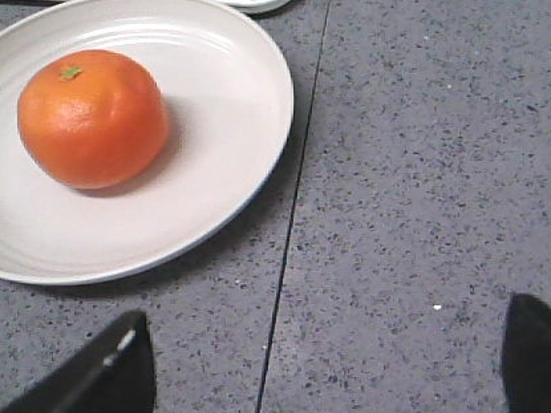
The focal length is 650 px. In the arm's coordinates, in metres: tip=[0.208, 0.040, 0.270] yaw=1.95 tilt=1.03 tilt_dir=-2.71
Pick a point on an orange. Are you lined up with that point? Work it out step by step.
Orange: at (92, 114)
Going straight down, the gripper lands: below the image
Offset right in the image ≈ -0.122 m
Offset up in the image ≈ 0.166 m
Image right, in the arm's axes = (cos(yaw), sin(yaw)) = (cos(1.95), sin(1.95)) = (-0.370, 0.929)
Image up, in the arm's axes = (-sin(yaw), cos(yaw)) = (-0.929, -0.370)
Move = offset right · image right + offset up · image up = -0.122 · (-0.370, 0.929) + 0.166 · (-0.929, -0.370) = (-0.109, -0.175) m
New position = tip + move = (0.208, 0.040) + (-0.109, -0.175) = (0.099, -0.135) m
Distance to move = √((-0.109)² + (-0.175)²) = 0.206 m
Lined up (within 0.02 m)? 0.206 ≥ 0.02, so no
